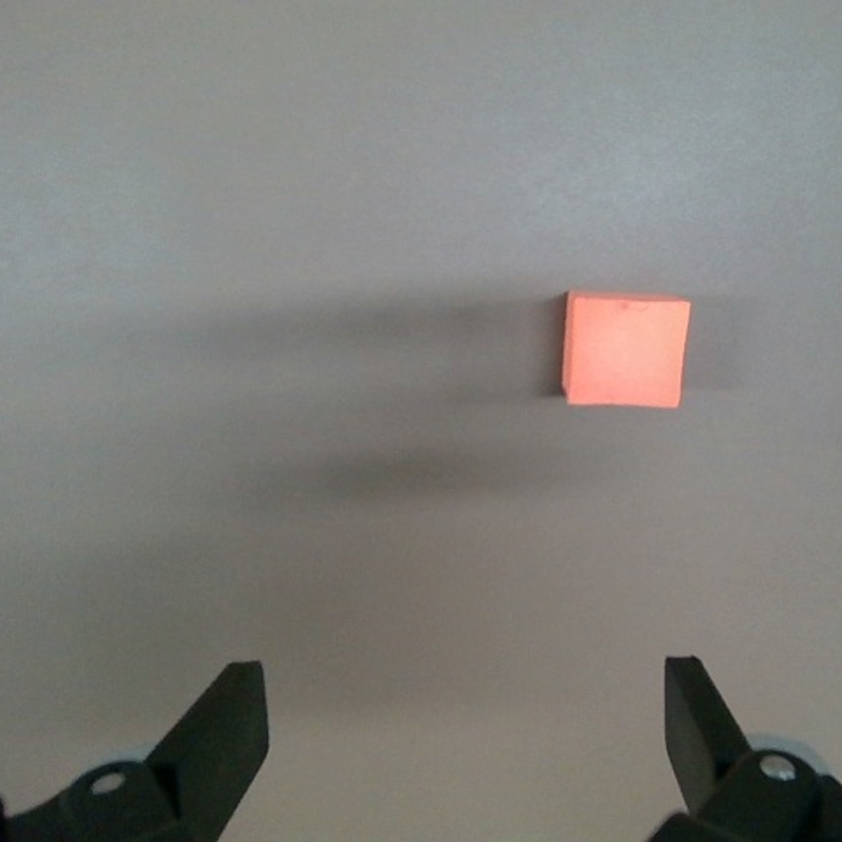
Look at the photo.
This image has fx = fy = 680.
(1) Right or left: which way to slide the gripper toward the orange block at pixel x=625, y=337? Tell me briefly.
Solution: Looks like right.
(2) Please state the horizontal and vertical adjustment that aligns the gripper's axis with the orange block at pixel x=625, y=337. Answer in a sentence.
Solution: The gripper should go 0.076 m right and 0.082 m up.
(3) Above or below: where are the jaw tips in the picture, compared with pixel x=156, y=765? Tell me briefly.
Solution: In the picture, the jaw tips are above pixel x=156, y=765.
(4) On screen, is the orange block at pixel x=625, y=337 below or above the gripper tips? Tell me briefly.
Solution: In the photo, the orange block at pixel x=625, y=337 is above the gripper tips.
